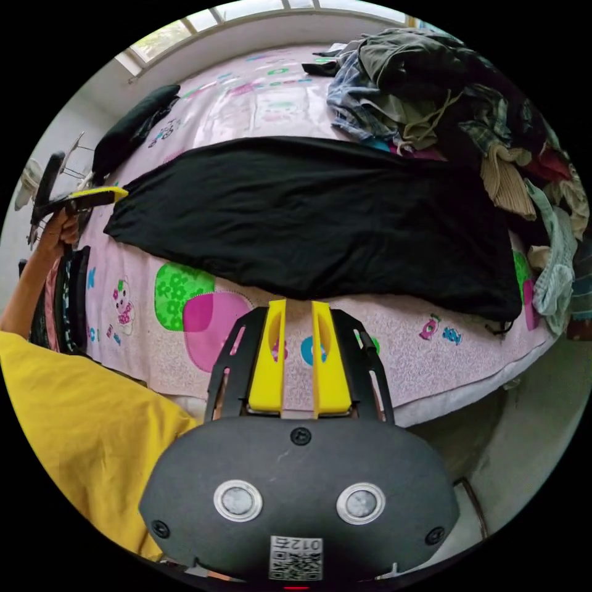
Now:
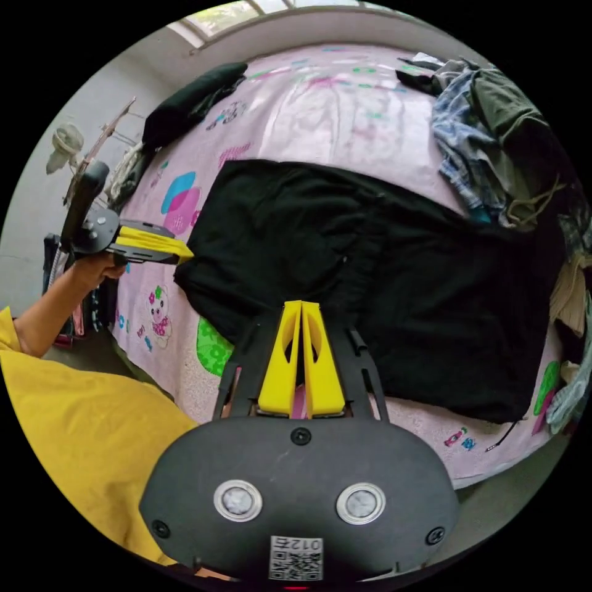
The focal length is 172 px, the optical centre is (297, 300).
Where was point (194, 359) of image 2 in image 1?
[154, 322]
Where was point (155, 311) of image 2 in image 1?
[119, 303]
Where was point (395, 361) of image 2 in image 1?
[320, 252]
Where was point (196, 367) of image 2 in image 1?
[157, 329]
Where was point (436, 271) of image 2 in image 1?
[335, 182]
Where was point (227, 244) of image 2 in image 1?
[172, 215]
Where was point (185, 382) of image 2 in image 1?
[150, 350]
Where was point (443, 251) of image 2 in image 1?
[339, 168]
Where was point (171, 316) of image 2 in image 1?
[133, 299]
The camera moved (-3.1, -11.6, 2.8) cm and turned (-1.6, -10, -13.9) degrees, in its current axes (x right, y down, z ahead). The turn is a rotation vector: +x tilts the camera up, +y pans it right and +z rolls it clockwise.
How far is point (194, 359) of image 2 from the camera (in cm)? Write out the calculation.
Match in image 1: (154, 322)
Lens distortion: too large to triangulate
Depth ≈ 23.4 cm
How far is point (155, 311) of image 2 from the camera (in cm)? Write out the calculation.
Match in image 1: (119, 303)
Lens distortion: too large to triangulate
Depth ≈ 29.7 cm
